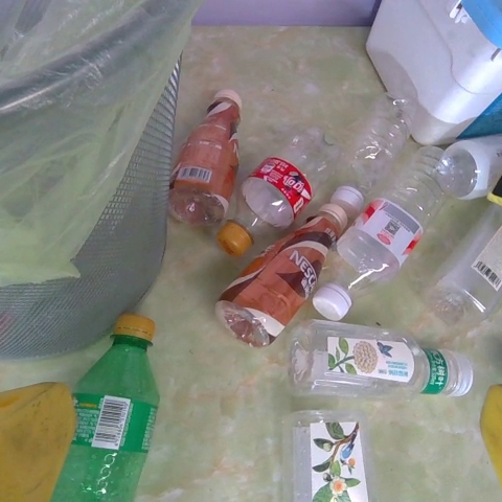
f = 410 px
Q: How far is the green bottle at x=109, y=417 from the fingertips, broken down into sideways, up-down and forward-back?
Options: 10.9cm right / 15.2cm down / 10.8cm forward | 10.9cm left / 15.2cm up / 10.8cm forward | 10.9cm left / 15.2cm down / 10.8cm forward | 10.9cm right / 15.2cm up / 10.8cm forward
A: 10.9cm left / 15.2cm down / 10.8cm forward
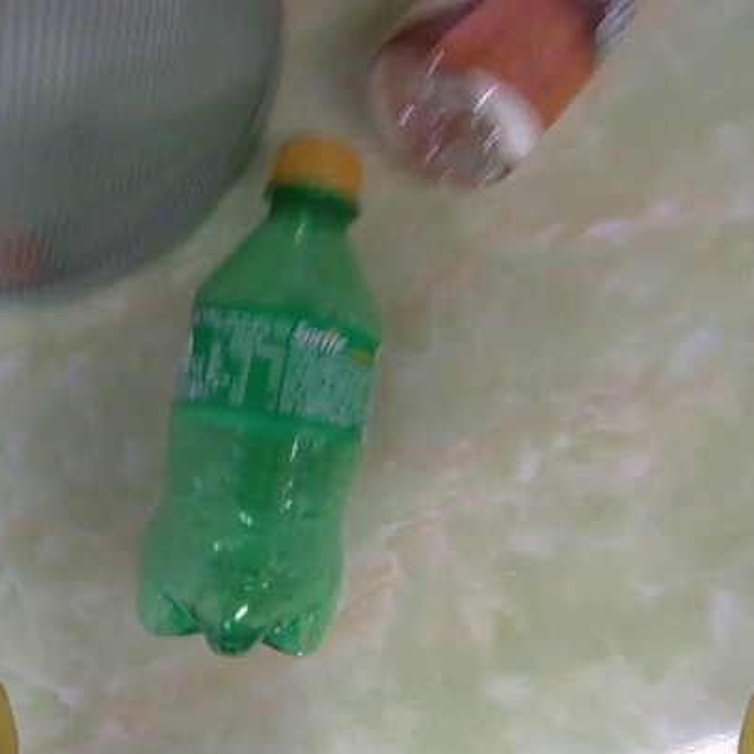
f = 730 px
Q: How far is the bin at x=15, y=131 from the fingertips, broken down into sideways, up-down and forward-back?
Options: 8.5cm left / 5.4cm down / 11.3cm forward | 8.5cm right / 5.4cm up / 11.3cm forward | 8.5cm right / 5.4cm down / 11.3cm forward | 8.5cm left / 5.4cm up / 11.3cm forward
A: 8.5cm left / 5.4cm up / 11.3cm forward
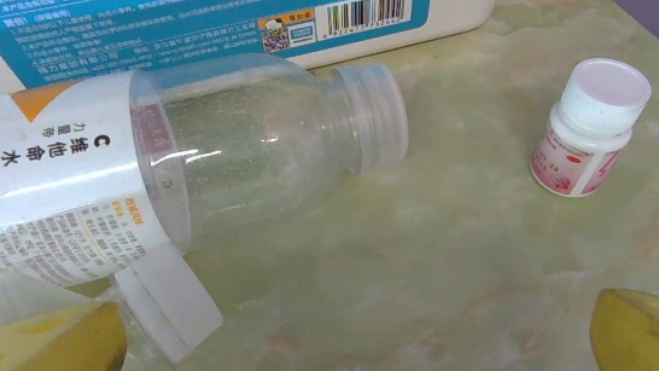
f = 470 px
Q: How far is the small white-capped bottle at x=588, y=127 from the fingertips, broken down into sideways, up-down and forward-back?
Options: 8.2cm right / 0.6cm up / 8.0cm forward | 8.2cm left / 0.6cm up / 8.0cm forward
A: 8.2cm right / 0.6cm up / 8.0cm forward
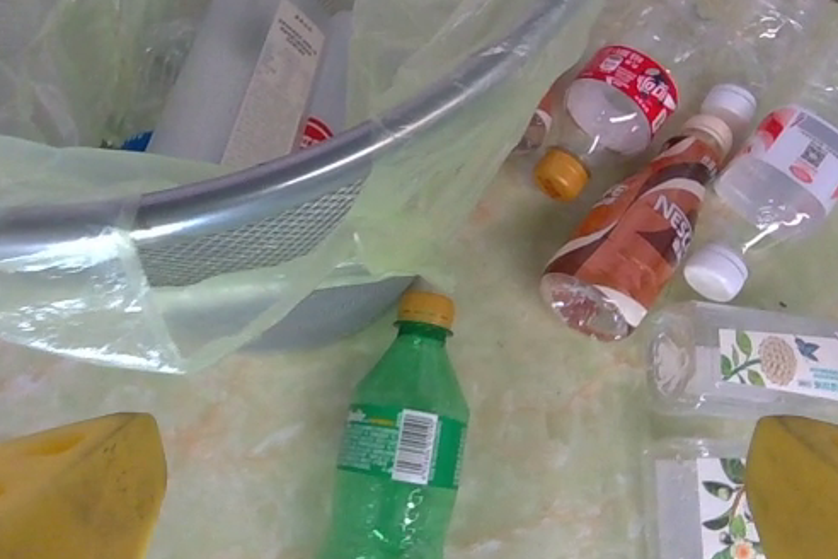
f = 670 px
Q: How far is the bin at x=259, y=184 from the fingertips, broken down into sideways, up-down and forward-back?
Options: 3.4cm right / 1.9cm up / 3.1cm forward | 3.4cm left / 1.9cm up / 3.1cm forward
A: 3.4cm left / 1.9cm up / 3.1cm forward
